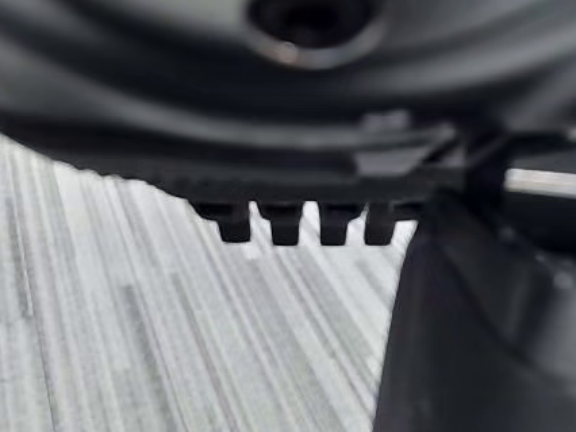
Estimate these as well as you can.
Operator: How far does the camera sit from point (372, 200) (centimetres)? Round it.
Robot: I'd estimate 7 centimetres.
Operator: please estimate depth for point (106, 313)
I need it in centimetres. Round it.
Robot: Estimated at 59 centimetres.
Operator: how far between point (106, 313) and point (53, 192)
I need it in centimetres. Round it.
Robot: About 28 centimetres apart.
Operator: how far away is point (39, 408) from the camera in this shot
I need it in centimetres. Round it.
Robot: Its depth is about 49 centimetres.
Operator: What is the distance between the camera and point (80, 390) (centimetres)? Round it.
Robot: Somewhere near 51 centimetres.
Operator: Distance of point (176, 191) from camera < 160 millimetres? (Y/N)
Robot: Y
